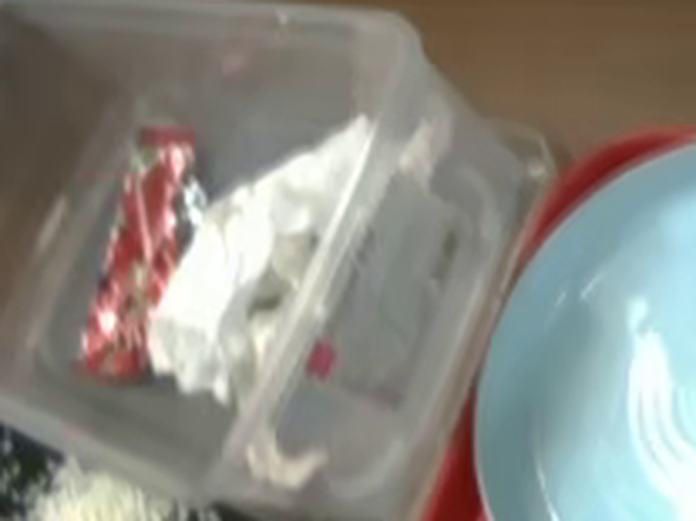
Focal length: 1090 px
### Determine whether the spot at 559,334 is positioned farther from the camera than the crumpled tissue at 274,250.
no

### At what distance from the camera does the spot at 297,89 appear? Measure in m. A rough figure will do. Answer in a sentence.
Measured from the camera, the spot at 297,89 is 0.50 metres away.

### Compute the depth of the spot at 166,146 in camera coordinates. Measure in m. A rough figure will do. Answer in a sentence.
The spot at 166,146 is at a depth of 0.60 metres.

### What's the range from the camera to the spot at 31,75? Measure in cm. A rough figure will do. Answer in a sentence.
The camera sees the spot at 31,75 at a depth of 61 centimetres.

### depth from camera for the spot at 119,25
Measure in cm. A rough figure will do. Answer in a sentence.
In this image, the depth of the spot at 119,25 is roughly 53 centimetres.

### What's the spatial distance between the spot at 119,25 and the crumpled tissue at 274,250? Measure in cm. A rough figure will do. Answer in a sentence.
The distance separating the spot at 119,25 and the crumpled tissue at 274,250 is roughly 13 centimetres.

